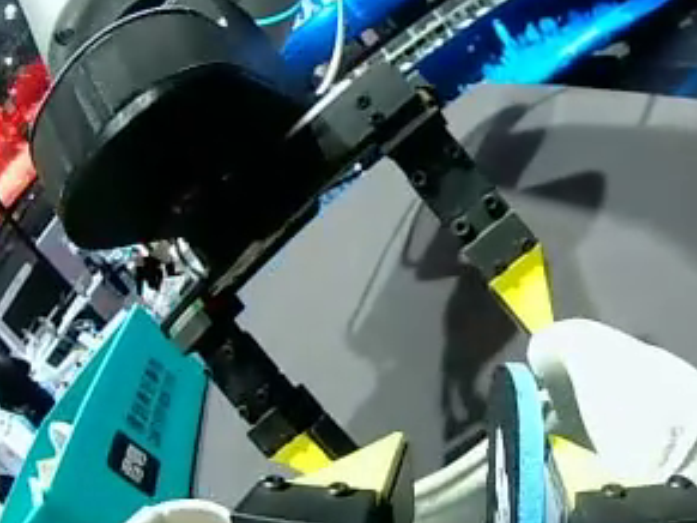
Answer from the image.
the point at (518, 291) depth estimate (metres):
0.15
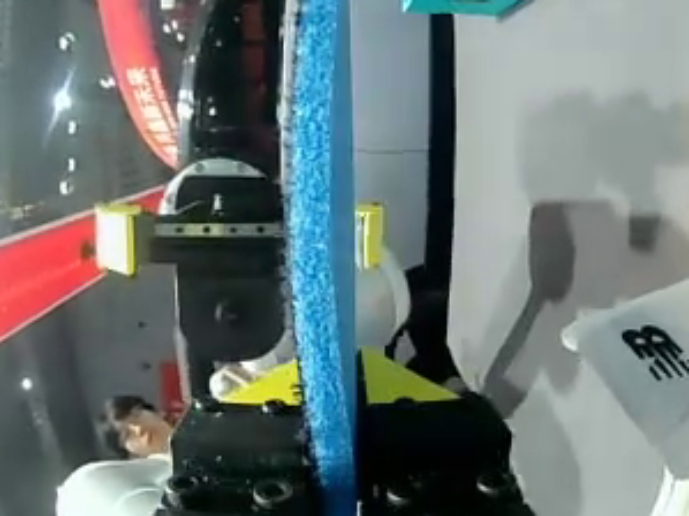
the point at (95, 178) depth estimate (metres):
5.22
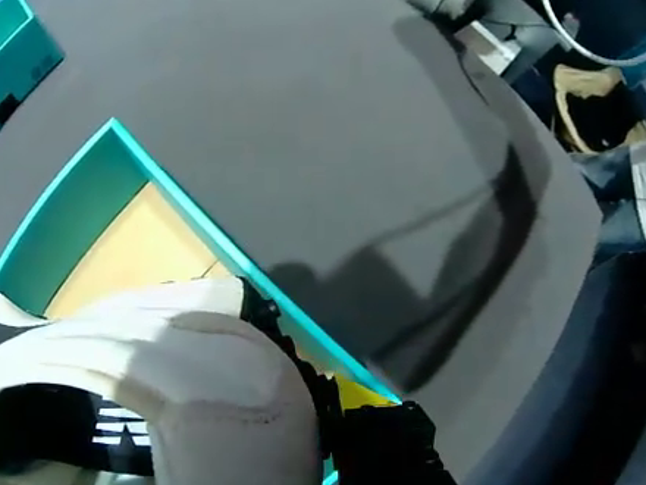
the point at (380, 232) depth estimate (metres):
0.40
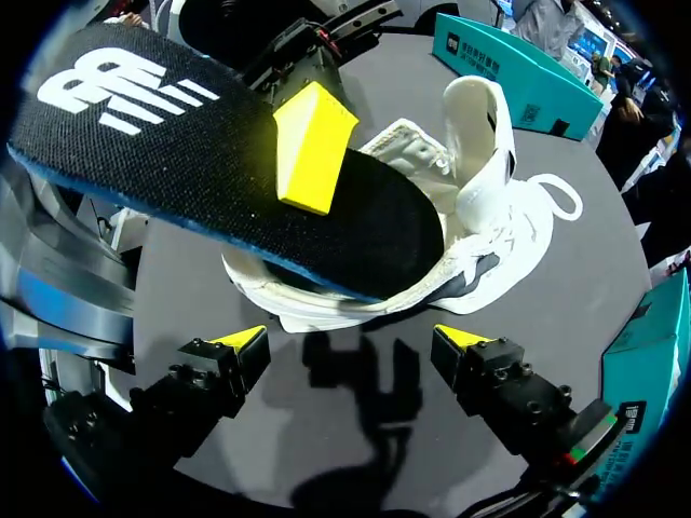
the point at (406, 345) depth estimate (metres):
0.18
